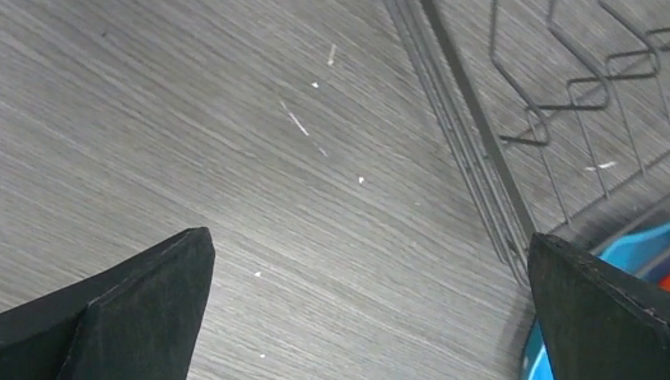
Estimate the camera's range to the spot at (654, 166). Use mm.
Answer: around 349 mm
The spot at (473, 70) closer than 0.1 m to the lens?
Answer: no
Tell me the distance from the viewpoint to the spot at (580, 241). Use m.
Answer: around 0.343 m
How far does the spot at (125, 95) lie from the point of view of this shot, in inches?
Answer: around 10.3 in
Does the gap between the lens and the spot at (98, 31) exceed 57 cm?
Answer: no
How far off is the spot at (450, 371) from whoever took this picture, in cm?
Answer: around 33.3 cm
